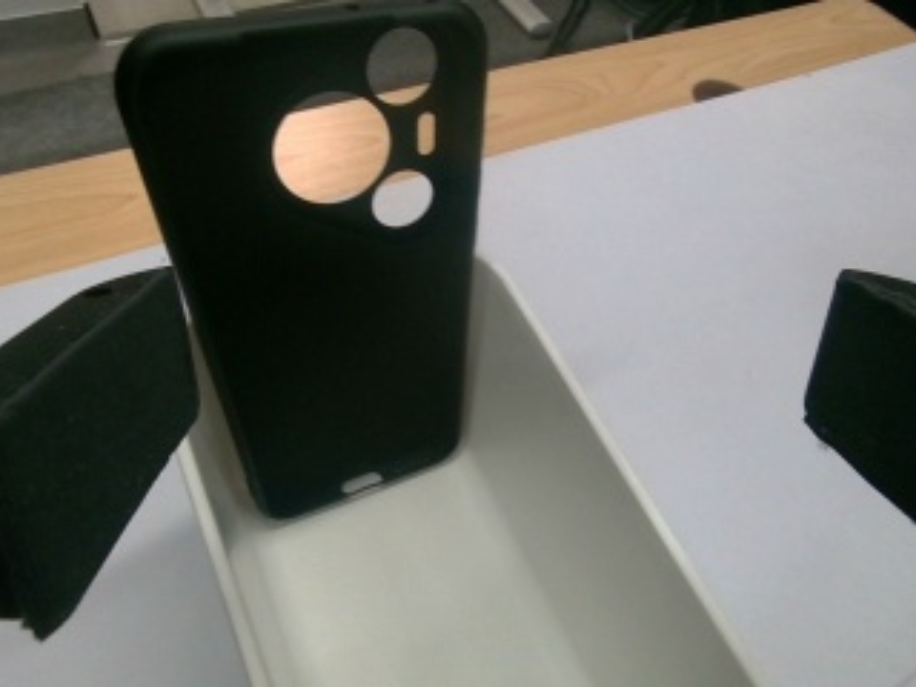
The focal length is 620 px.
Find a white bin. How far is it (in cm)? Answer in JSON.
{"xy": [528, 571], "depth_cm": 22.0}
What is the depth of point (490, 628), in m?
0.212
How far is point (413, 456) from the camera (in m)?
0.232
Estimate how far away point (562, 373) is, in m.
0.166
